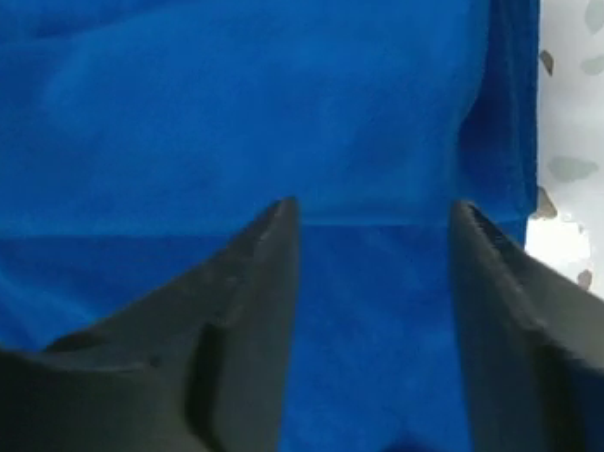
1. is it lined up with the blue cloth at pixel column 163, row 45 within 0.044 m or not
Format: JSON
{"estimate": false}
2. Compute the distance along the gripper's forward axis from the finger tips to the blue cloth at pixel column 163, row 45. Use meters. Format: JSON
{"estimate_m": 0.111}
